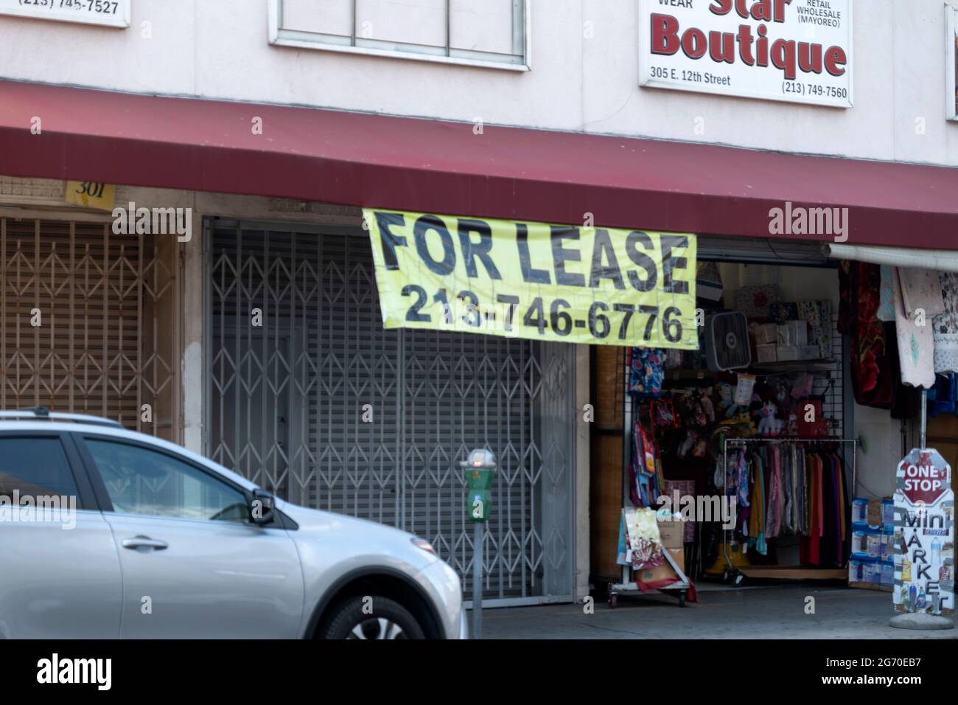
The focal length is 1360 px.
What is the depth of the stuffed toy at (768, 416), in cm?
1506.2
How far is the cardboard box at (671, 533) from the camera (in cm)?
1297.7
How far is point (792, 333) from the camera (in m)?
15.016
